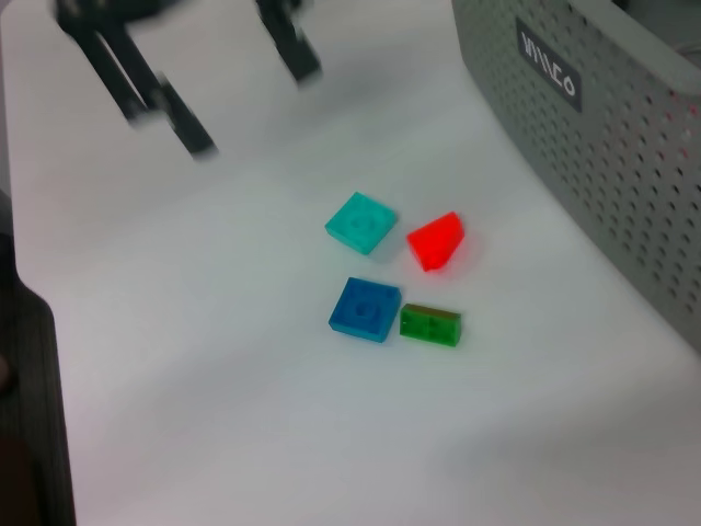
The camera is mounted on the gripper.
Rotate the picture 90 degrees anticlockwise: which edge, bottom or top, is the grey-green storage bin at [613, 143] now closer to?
top
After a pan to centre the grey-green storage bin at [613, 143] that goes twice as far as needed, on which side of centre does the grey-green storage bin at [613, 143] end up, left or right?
left
